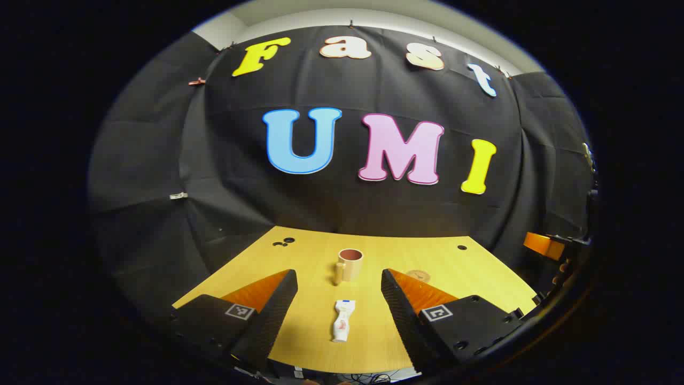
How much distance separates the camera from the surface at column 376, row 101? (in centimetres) 55.7 cm
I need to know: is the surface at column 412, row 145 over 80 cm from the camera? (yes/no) no
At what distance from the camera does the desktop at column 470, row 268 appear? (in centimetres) 47.3 cm
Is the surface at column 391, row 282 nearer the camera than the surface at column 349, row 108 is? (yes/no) yes
